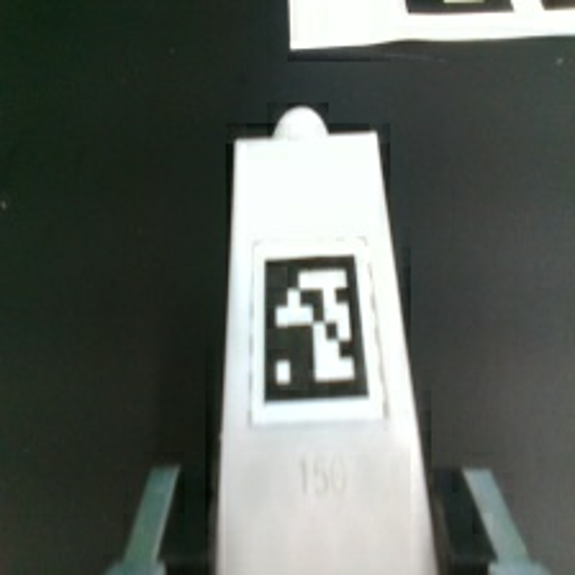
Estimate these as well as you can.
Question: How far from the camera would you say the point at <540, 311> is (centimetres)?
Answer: It's roughly 12.4 centimetres from the lens.

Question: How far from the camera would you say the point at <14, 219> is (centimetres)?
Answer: It's roughly 14.3 centimetres from the lens.

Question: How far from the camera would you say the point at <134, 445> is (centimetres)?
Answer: It's roughly 11.2 centimetres from the lens.

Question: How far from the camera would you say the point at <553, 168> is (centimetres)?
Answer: It's roughly 14.5 centimetres from the lens.

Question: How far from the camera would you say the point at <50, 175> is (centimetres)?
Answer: It's roughly 15.0 centimetres from the lens.

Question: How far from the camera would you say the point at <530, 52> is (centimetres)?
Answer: It's roughly 16.8 centimetres from the lens.

